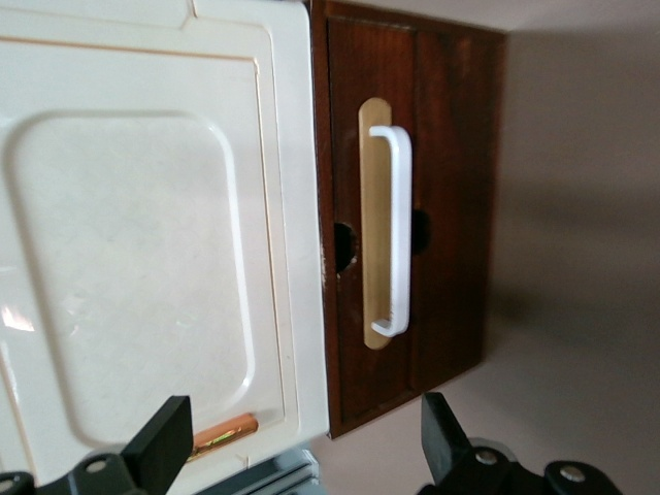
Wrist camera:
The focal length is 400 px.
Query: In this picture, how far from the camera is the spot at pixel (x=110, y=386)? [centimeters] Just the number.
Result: 24.9
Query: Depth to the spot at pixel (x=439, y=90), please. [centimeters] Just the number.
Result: 32.2
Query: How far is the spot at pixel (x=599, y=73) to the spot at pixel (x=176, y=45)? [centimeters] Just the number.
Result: 30.0
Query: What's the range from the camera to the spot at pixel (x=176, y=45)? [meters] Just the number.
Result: 0.223
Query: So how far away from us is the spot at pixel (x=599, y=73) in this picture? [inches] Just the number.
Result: 11.8
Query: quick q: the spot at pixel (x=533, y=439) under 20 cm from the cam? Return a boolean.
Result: false
